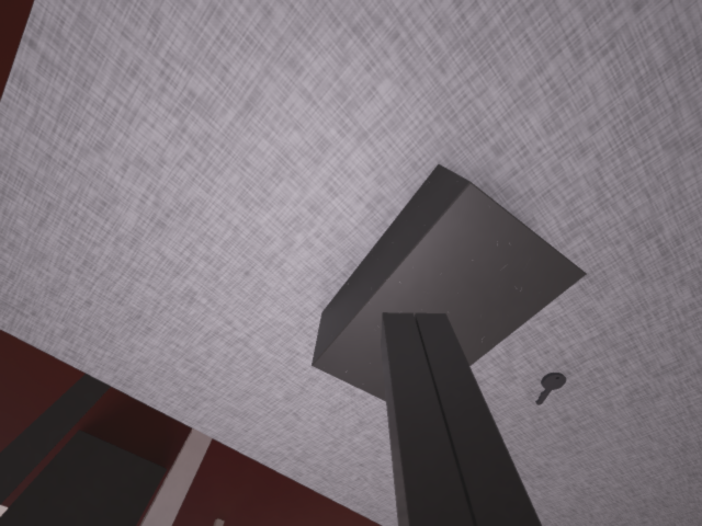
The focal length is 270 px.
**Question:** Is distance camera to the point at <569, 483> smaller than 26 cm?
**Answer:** no

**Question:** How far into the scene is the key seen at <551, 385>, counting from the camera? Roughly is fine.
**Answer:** 33 cm

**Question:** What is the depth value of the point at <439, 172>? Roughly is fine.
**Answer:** 21 cm

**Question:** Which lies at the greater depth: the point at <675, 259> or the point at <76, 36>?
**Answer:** the point at <675, 259>

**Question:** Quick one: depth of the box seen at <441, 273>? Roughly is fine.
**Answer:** 18 cm

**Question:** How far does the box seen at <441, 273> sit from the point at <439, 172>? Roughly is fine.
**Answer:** 8 cm

